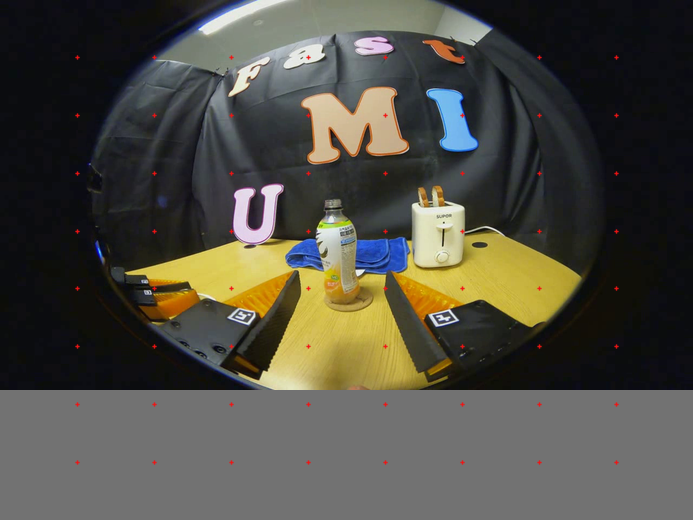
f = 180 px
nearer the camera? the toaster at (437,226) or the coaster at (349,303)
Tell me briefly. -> The coaster is in front.
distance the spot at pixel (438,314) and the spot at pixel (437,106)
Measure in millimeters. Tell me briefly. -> Just about 693 mm.
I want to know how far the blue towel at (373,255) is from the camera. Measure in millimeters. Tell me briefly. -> I'd say 445 mm.
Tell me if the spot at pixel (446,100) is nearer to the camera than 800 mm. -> Yes
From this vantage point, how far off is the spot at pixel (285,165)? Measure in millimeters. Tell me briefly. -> Depth: 642 mm.
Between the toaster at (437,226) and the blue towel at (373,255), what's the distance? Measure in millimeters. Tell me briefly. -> Roughly 198 mm.
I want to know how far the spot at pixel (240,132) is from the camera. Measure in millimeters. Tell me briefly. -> Around 667 mm.
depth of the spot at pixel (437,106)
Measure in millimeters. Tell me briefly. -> The spot at pixel (437,106) sits about 493 mm away.
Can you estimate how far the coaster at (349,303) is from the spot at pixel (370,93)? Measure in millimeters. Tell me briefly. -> I get 737 mm.
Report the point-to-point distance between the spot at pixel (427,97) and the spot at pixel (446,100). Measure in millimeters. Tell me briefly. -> It comes to 77 mm.
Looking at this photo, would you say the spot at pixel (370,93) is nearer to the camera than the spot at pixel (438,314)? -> No
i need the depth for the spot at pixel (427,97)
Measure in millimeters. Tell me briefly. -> 494 mm from the camera.
